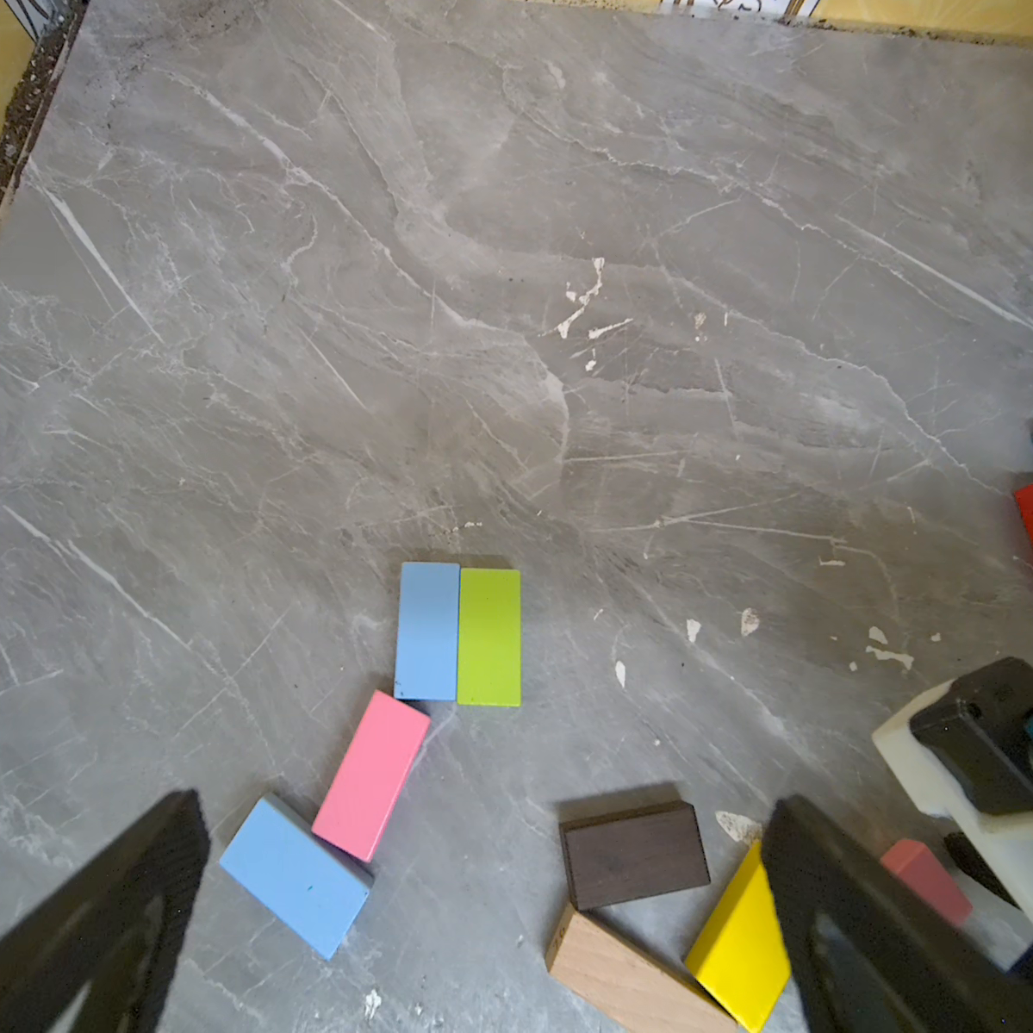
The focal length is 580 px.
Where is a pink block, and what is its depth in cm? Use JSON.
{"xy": [370, 776], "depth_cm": 25.5}
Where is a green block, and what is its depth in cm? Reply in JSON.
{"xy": [488, 637], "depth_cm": 27.5}
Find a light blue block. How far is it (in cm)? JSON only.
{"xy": [295, 876], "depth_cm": 24.3}
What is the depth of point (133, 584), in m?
0.292
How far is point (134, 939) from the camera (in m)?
0.083
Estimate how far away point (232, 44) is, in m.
0.408
